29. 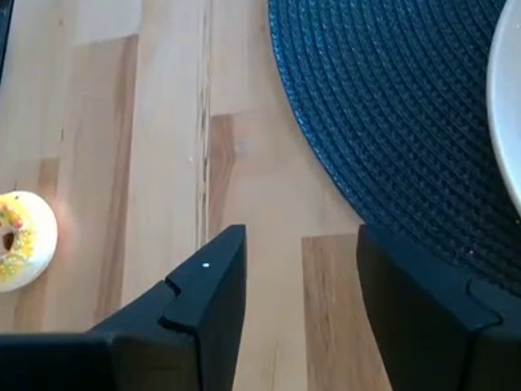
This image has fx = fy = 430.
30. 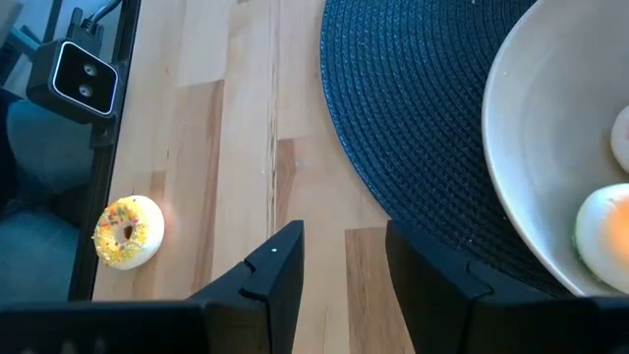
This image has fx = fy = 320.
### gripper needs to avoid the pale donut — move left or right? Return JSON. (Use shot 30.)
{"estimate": "right"}

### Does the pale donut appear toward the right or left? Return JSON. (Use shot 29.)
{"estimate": "left"}

